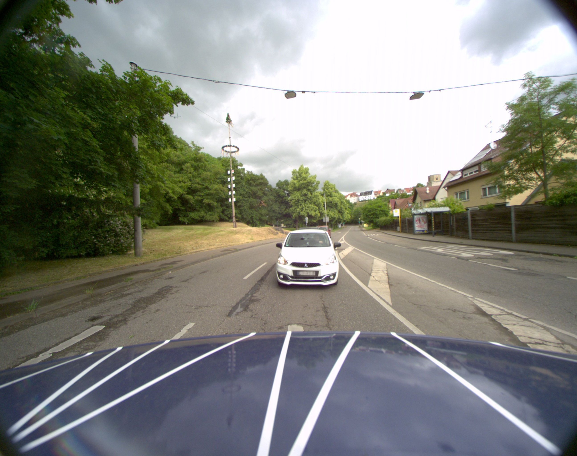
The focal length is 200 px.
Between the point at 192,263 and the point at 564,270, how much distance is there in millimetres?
13693

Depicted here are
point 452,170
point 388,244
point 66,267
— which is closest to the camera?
point 66,267

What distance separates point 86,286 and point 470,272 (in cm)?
1233

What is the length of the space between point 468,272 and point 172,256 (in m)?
13.6

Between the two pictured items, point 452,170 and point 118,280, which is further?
point 452,170

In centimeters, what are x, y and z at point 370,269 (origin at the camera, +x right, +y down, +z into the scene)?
(310, 149, 776)

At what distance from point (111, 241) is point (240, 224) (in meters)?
33.6

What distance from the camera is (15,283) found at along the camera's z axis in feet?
20.6

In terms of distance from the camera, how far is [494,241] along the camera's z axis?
41.3 feet

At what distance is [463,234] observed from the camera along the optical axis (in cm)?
1573

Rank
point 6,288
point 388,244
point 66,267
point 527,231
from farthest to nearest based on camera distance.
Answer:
point 388,244 > point 527,231 > point 66,267 > point 6,288

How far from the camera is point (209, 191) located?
3810 cm

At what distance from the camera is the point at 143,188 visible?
8.81m

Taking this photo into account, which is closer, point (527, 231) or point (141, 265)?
point (141, 265)

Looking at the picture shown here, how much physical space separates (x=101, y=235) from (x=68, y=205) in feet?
13.9

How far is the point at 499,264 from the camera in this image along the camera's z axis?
7730mm

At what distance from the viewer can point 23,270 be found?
662 cm

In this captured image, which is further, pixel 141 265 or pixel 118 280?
pixel 141 265

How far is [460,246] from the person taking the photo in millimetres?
12730

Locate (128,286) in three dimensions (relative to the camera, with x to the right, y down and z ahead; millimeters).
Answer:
(-4732, 1651, 5959)

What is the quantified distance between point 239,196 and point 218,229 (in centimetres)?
1969

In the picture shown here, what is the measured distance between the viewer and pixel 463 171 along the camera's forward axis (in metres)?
27.9

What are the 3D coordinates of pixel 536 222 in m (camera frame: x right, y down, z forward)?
(12.47, -0.40, 10.22)
